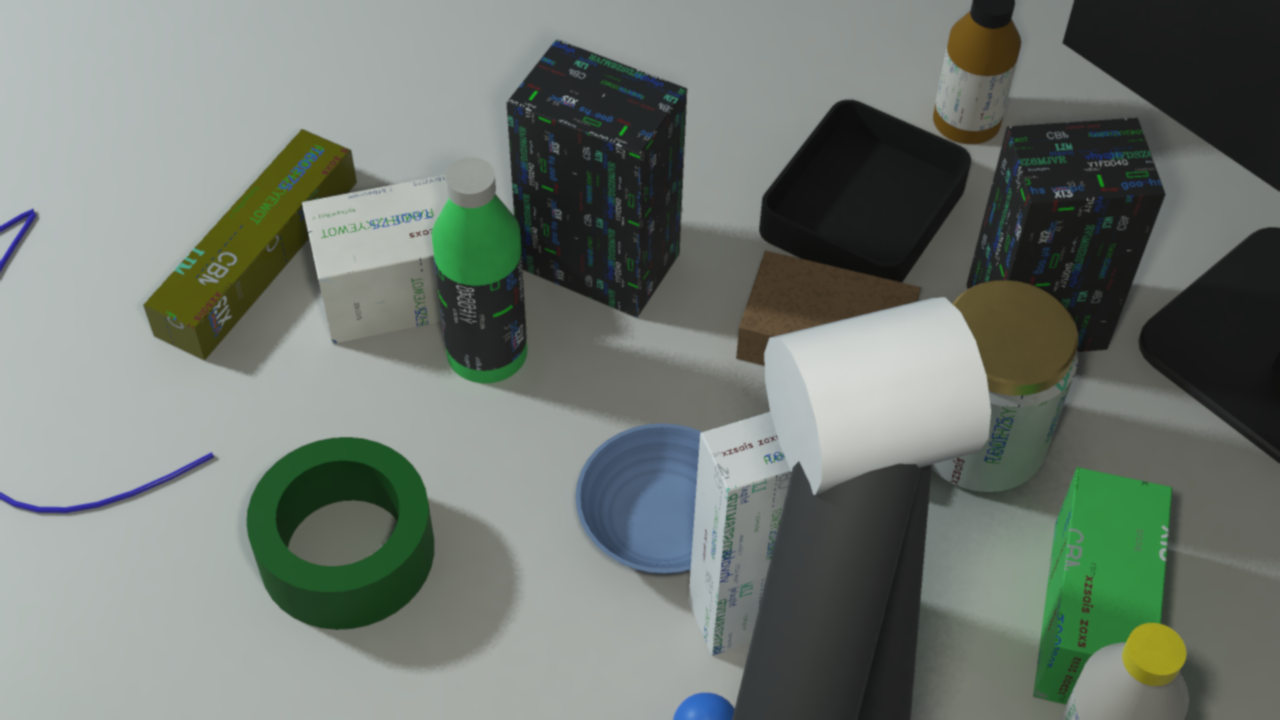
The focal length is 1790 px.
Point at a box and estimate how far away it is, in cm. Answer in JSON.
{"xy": [248, 246], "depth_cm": 124.1}
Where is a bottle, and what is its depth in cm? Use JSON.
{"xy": [977, 73], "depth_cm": 129.8}
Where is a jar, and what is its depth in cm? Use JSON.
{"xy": [1018, 380], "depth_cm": 107.6}
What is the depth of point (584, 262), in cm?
123.5
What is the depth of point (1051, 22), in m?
1.437
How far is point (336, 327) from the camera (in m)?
1.225
